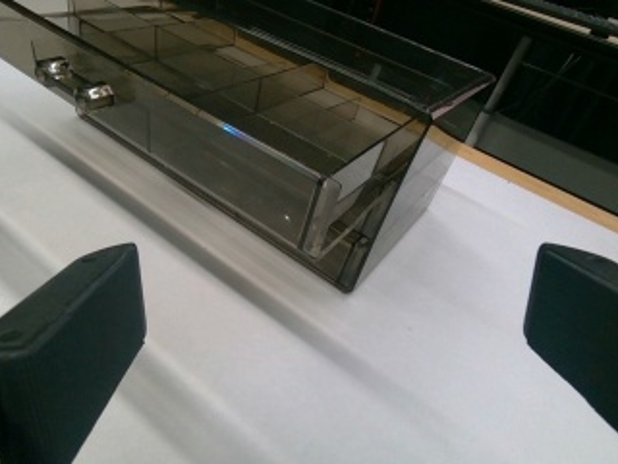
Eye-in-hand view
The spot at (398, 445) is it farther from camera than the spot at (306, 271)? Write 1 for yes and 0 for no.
0
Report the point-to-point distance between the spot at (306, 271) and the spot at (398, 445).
9.9 cm
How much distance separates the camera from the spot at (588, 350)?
7.8 cm
